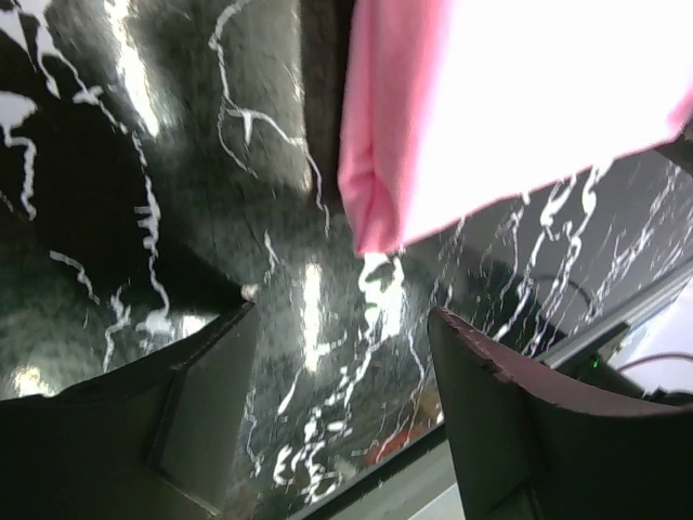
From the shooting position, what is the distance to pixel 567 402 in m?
0.068

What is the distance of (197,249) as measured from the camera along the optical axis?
0.127 m

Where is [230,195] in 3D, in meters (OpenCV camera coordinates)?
(-0.035, -0.020, 0.123)

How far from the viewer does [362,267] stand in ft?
0.576

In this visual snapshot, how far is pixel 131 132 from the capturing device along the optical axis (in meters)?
0.100

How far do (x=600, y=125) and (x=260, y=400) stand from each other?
194 mm

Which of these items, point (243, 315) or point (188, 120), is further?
point (243, 315)

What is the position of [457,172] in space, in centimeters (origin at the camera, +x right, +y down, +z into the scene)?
(3.4, -2.9, 13.3)

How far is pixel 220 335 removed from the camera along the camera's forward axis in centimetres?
11.2

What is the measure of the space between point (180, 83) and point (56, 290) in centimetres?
6.2

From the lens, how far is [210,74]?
0.103 meters

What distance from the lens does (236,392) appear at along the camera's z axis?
0.402 ft

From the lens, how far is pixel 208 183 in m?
0.118

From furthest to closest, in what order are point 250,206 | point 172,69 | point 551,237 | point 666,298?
point 666,298
point 551,237
point 250,206
point 172,69

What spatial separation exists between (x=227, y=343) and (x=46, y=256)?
5.0 centimetres

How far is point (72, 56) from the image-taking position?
86mm

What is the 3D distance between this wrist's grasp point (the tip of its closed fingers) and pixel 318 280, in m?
0.022

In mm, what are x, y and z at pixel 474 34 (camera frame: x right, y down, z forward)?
(32, -58, 105)

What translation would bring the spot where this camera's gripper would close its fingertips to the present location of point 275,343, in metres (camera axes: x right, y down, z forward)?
(-0.027, 0.013, 0.021)

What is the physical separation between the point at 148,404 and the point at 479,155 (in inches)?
4.59

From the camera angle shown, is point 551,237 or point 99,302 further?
point 551,237

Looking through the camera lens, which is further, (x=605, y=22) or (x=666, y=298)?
(x=666, y=298)

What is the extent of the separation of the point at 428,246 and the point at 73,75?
14.7 cm

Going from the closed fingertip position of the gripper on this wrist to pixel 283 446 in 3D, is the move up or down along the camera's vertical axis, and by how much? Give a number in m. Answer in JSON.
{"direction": "down", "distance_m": 0.075}

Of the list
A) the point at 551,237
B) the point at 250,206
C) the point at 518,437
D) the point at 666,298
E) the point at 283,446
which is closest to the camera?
the point at 518,437

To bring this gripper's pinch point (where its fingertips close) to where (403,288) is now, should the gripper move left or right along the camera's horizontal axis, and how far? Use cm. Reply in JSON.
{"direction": "right", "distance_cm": 2.8}

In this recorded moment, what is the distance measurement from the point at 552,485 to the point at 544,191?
19.5cm
